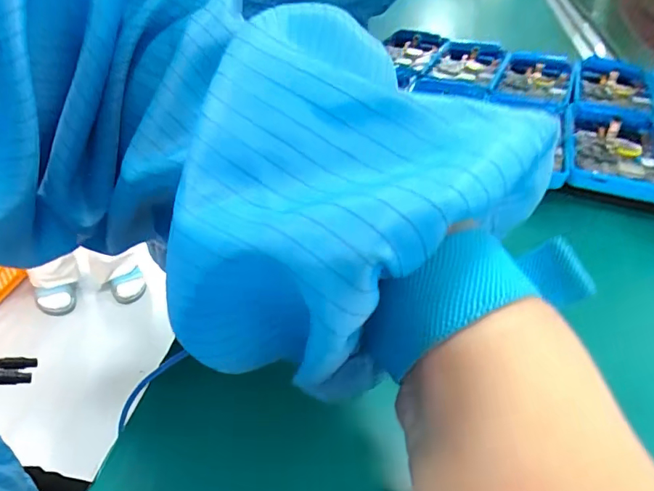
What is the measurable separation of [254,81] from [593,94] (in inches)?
18.64

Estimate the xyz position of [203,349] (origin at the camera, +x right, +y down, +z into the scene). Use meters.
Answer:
(-0.035, 0.029, 0.123)

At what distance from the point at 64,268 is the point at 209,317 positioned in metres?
1.195

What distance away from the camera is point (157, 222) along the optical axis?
20.8 cm

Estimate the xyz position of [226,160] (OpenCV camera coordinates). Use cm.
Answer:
(-2.5, -2.0, 11.5)

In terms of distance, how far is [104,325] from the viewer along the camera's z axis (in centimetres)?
113.3

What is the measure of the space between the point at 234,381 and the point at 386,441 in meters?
0.071

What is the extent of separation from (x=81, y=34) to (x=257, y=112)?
0.326 feet

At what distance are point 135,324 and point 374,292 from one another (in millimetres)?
1193

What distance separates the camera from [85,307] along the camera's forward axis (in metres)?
1.161

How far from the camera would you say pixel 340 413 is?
0.190 m

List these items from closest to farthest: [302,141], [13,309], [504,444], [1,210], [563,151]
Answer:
[504,444]
[302,141]
[1,210]
[563,151]
[13,309]

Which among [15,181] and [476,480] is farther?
[15,181]

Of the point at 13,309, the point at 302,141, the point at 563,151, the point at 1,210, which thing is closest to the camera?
the point at 302,141

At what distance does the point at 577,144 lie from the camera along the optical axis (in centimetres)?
39.4

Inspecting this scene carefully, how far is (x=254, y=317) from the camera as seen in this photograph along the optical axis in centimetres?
11.2

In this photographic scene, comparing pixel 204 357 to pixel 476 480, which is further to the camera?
pixel 204 357

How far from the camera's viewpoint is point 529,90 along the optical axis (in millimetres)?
484

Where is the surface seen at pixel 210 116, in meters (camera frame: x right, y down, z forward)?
(-0.031, -0.032, 0.122)

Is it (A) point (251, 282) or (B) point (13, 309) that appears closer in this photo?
(A) point (251, 282)

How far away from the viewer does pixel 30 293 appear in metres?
1.142

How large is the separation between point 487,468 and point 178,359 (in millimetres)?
153

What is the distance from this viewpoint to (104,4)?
16.6 centimetres
